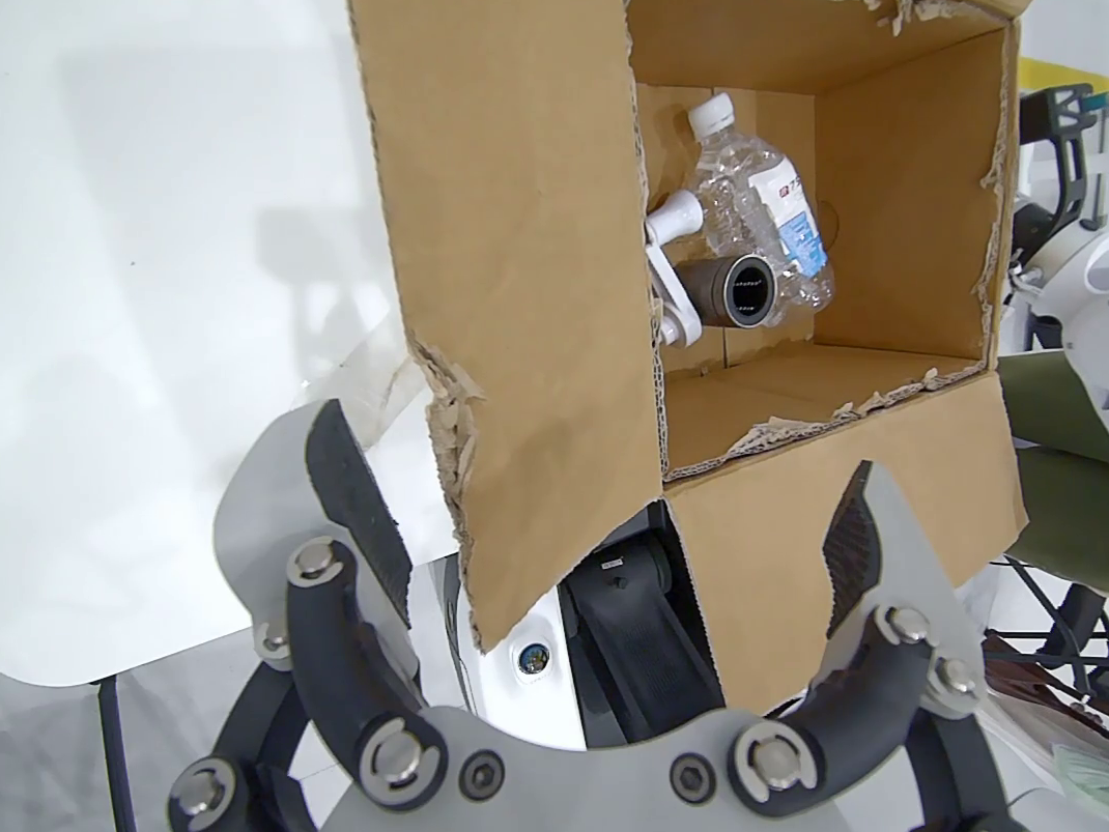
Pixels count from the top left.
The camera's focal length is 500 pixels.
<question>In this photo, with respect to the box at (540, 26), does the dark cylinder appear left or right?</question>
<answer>Right</answer>
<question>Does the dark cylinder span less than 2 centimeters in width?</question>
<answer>No</answer>
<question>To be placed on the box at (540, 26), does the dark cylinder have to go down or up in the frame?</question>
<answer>Up</answer>
